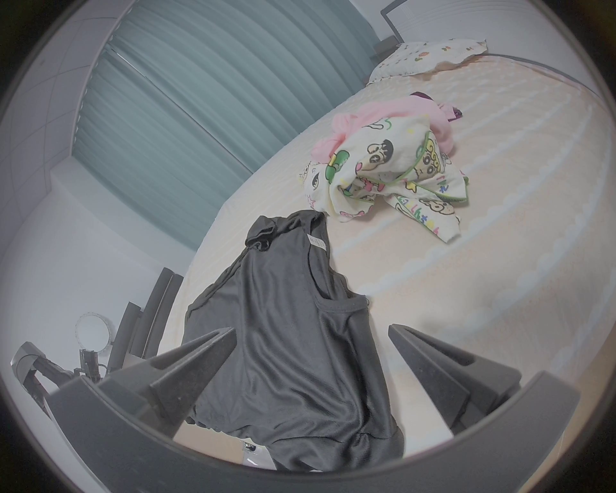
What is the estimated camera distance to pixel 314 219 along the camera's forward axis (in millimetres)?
281

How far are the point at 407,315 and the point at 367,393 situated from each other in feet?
0.25

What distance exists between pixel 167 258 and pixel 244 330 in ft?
8.17

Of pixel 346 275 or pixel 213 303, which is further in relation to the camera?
pixel 213 303

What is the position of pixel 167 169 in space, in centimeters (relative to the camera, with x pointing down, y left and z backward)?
(-84.8, 154.0, -138.3)

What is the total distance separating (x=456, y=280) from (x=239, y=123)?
173.6cm

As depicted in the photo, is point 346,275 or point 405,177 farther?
point 346,275

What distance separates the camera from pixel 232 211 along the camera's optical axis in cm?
91.8

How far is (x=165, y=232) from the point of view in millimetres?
1980

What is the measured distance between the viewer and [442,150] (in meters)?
0.17

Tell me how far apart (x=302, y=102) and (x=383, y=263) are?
5.149 ft

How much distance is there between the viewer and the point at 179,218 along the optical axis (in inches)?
73.16

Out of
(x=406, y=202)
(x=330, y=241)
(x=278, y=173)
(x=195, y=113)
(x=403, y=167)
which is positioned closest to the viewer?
(x=403, y=167)

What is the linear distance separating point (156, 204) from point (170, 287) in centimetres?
110.8

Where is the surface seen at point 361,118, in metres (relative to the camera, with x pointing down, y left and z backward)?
(-0.166, -0.070, -0.176)

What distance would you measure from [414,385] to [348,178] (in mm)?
202

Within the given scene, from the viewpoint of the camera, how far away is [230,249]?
21.20 inches

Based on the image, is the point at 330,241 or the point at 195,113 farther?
the point at 195,113

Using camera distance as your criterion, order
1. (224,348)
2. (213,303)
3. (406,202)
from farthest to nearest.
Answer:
(213,303) → (406,202) → (224,348)

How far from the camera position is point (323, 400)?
0.12 meters

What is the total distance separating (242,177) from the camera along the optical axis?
1.58 metres

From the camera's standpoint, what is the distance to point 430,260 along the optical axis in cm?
14.5

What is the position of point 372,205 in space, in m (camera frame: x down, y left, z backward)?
(-0.058, -0.091, -0.217)
